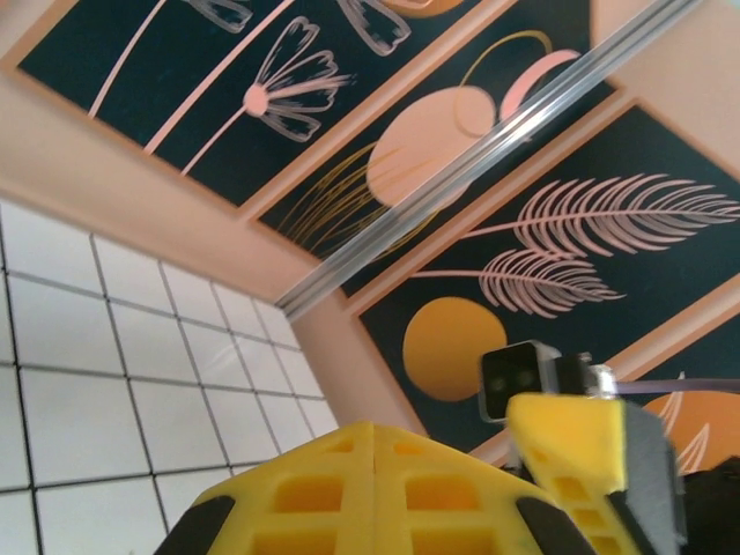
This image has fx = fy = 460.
What's the camera depth reading for the point at column 524, row 356 (mm)?
Answer:
263
Under 400 mm from the camera, the point at column 217, row 137? (yes/no)
Answer:
No
Give an estimate of the distance between the point at column 414, row 90 and the point at column 672, row 164. Report lengths in mm.
Answer:
426
I'm trying to figure out if the point at column 231, row 197 or the point at column 682, row 533 is closer to the camera. Which?
Answer:
point at column 682, row 533
How long would a straight line from the point at column 524, row 356 to the point at column 217, row 137 be (mm)?
Answer:
467
Estimate the camera's range to the point at column 672, row 164. Report lengths in mm.
Answer:
714
camera to the point at column 414, row 90 distance pls
Report lengths in mm.
Answer:
666
